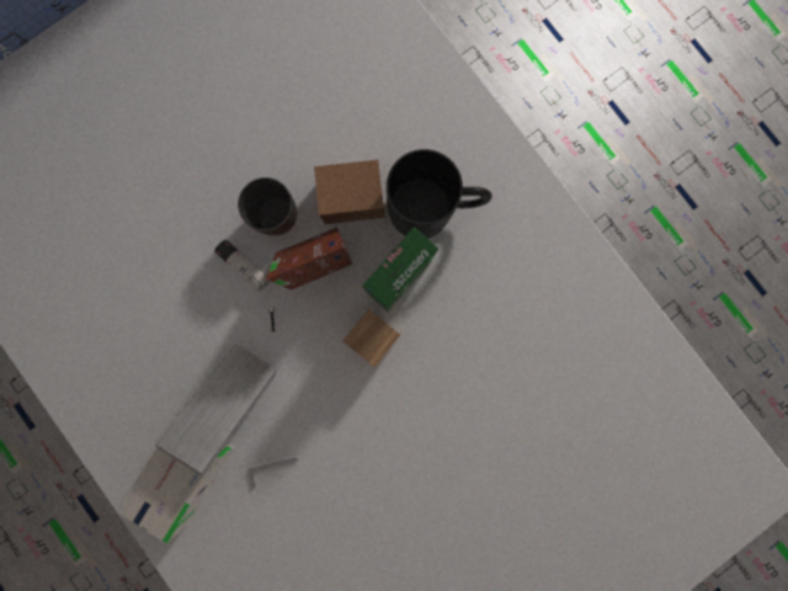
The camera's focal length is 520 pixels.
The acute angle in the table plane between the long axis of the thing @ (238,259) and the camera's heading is 51°.
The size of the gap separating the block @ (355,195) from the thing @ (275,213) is 2.6 cm.
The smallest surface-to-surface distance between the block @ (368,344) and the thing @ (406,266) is 1.1 cm.
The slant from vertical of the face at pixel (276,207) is 90°.
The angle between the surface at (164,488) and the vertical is 90°.
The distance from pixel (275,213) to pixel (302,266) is 14.5 cm.
